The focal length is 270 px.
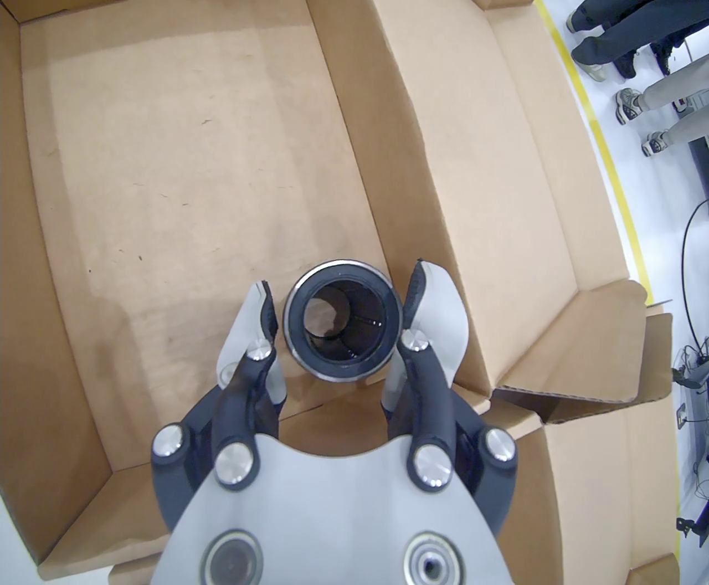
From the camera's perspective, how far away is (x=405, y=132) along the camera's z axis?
5.37 inches

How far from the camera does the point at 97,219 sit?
15.1 centimetres

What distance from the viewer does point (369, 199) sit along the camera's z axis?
0.187m

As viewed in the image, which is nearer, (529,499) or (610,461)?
(529,499)

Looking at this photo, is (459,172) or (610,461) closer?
(459,172)

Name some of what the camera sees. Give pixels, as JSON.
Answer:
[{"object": "black bushing", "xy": [355, 334]}]

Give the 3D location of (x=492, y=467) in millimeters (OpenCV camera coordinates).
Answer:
(36, 46, 62)

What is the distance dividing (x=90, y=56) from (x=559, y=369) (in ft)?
1.118

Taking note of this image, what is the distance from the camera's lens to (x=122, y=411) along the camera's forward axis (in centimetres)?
14.8

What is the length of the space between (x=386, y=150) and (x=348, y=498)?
6.34 inches

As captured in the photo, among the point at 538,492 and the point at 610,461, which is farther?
the point at 610,461

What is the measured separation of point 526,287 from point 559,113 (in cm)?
21.4

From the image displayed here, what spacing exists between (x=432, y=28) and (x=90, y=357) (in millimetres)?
290

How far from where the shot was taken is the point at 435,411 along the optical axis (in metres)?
0.067

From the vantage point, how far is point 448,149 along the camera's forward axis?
0.138 metres

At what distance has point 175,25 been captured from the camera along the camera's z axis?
166 mm

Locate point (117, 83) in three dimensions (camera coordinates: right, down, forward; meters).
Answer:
(-0.146, -0.126, 0.157)

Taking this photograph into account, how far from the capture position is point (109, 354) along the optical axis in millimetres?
149
